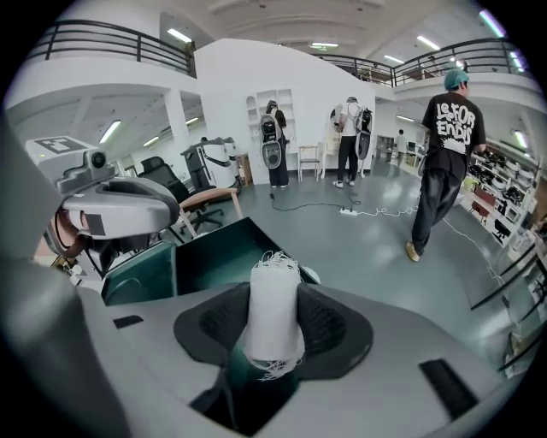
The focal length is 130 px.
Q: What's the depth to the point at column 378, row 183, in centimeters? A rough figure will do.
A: approximately 216 cm
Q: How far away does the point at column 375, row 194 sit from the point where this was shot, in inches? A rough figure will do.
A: approximately 71 in
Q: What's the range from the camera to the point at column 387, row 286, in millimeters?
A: approximately 722 mm
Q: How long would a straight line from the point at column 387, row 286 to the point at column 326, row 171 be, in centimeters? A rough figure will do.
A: approximately 274 cm
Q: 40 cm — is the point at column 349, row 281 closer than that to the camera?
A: no
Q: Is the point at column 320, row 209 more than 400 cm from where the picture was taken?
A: no
